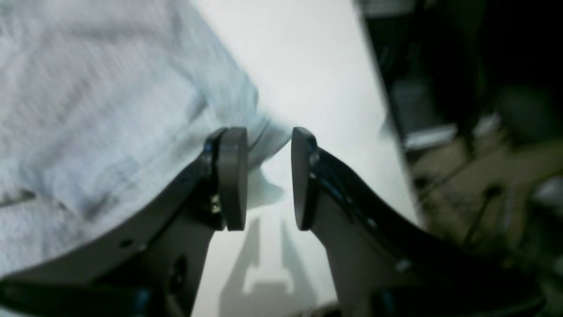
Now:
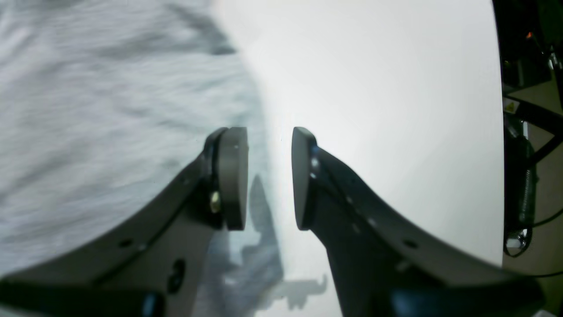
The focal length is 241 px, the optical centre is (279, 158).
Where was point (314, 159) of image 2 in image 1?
on the gripper
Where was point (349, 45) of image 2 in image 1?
out of view
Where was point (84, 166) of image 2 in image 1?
[18, 96]
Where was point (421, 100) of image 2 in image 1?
out of view
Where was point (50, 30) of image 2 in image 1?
out of view
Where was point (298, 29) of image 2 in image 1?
out of view
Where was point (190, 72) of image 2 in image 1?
[76, 18]
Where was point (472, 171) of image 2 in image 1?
[339, 30]
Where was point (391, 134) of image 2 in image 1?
[254, 20]
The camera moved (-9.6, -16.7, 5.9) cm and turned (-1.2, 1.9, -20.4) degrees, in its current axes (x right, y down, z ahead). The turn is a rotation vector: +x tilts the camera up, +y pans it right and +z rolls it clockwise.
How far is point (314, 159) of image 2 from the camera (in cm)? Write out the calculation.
In image 1: it moves with the camera, so can't triangulate
Estimated depth ~ 9.0 cm
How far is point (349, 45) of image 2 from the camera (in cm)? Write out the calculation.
In image 1: out of view, so can't triangulate
Estimated depth ~ 25.2 cm
